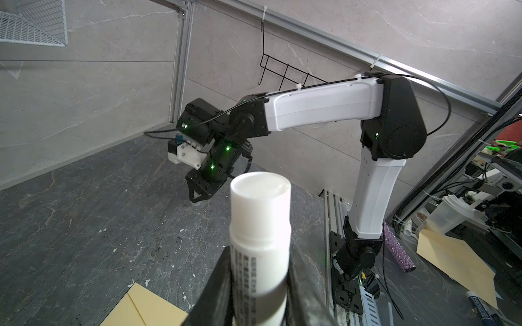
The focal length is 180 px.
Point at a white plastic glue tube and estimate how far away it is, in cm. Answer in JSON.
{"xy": [252, 266], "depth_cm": 6.6}
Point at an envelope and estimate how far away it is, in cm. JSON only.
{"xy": [142, 309], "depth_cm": 29.8}
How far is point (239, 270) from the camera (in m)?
0.069
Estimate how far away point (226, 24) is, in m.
0.645
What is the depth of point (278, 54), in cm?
63.3
